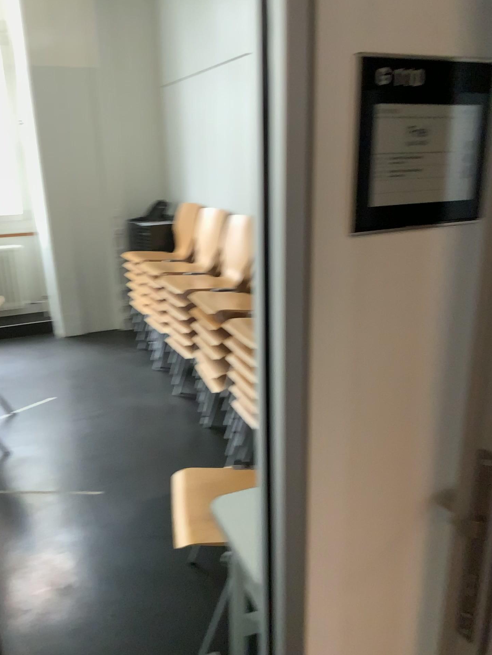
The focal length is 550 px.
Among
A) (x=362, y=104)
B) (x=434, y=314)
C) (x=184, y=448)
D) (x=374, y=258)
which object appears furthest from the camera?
(x=184, y=448)

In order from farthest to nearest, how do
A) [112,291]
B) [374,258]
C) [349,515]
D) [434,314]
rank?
[112,291] → [349,515] → [434,314] → [374,258]

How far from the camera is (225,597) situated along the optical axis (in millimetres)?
2054

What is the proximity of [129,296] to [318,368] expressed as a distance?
1.67 meters

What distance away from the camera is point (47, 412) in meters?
2.42

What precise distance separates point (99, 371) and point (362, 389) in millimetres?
1707

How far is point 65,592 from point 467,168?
6.90 feet

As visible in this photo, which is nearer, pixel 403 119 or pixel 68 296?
pixel 403 119

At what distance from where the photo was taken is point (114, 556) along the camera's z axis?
2.31 m

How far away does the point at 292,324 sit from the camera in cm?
72

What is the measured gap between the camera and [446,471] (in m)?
0.90

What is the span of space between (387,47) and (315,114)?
0.13 meters

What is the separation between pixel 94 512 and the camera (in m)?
2.58

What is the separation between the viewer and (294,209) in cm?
67

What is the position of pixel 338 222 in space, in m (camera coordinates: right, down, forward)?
(0.12, -0.14, 0.71)

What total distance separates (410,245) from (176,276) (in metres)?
1.60

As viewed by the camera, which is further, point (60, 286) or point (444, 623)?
point (60, 286)

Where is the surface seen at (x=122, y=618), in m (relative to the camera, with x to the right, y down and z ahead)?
(-0.45, 1.06, 2.01)

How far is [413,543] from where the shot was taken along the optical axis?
92 centimetres

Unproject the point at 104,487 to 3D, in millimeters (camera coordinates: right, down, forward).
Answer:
(-709, 799, 2757)

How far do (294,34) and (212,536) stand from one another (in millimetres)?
1661

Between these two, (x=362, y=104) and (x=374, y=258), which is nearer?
(x=362, y=104)

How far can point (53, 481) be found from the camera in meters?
2.80
